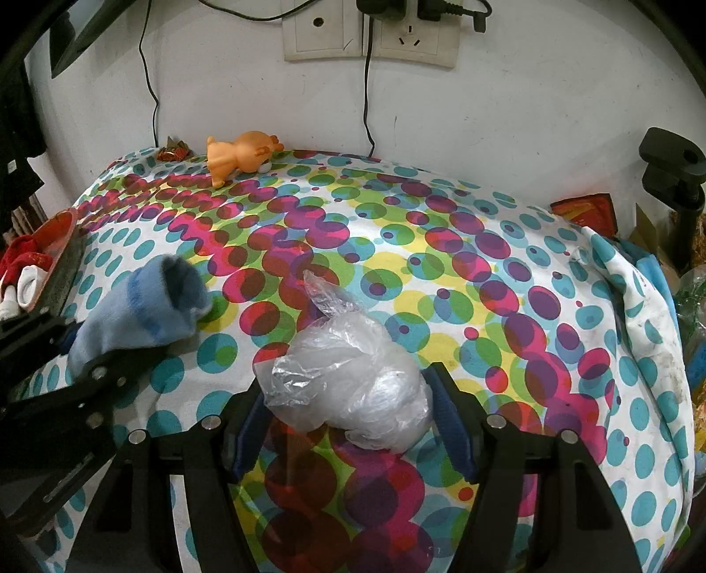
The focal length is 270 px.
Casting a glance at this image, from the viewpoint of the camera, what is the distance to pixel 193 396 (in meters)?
0.116

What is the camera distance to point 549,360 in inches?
4.90

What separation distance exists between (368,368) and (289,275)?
0.094 meters

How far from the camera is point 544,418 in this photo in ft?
0.343

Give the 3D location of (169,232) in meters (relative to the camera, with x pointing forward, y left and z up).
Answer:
(0.199, 0.164, 0.060)

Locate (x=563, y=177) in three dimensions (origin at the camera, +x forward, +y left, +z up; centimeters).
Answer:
(19.3, -21.4, 12.4)

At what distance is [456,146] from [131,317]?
0.287m

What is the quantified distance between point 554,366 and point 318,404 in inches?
5.22

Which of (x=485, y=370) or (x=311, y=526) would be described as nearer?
(x=311, y=526)

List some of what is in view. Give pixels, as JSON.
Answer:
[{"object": "crumpled clear plastic bag", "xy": [353, 384]}, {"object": "black clamp stand", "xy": [673, 176]}]

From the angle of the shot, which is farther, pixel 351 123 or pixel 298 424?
pixel 351 123

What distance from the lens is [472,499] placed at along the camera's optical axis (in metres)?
0.085

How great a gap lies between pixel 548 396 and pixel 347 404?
0.111 m

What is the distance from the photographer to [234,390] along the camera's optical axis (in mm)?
119

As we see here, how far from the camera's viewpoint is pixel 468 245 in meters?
0.182

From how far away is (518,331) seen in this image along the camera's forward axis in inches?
5.42

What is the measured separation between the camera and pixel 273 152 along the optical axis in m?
0.237

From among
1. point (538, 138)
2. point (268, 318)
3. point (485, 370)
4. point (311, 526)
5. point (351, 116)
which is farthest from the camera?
point (351, 116)
